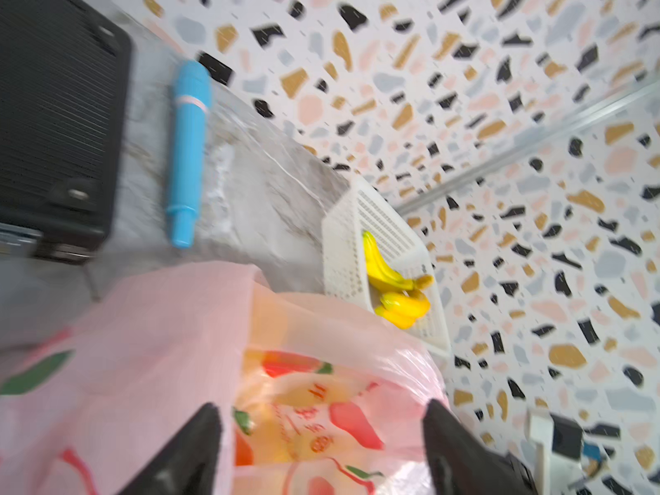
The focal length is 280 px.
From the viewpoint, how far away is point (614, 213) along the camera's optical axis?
2.165 ft

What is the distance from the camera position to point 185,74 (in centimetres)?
33.4

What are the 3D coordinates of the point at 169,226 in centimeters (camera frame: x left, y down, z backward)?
(16.8, -2.0, -28.6)

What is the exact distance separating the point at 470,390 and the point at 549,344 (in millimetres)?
218

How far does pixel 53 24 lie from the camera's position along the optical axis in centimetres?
20.8

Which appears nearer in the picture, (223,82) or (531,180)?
(223,82)

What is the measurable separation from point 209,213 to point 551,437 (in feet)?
1.466

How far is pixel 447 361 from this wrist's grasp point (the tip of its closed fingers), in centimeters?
81.3

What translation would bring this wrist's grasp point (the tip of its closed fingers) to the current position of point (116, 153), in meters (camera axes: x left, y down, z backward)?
(0.164, -0.122, -0.120)

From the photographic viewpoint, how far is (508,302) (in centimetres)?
74.0

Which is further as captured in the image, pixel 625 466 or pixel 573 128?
pixel 573 128

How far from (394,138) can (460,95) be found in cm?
14.7

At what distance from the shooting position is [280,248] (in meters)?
0.422

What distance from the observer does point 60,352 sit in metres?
0.156

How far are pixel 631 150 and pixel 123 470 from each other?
999 millimetres

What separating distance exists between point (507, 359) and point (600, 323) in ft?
0.674

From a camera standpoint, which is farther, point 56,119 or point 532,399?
point 532,399

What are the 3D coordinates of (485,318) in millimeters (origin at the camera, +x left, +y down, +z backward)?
(-421, 182, -762)

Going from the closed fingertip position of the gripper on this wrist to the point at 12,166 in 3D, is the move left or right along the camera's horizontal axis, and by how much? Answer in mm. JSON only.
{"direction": "left", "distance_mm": 187}

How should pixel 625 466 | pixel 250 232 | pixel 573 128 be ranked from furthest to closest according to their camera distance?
pixel 573 128 → pixel 625 466 → pixel 250 232

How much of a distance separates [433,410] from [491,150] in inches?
32.80

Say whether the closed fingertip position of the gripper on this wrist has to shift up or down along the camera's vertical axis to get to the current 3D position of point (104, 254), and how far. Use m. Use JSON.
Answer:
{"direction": "up", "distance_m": 0.048}

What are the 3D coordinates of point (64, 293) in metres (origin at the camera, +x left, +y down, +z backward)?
(0.203, 0.033, -0.205)

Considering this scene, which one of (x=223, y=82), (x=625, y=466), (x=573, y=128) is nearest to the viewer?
(x=223, y=82)

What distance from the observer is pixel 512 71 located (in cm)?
56.1

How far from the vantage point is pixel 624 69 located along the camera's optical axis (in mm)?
609

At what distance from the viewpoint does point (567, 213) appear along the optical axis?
2.315 feet
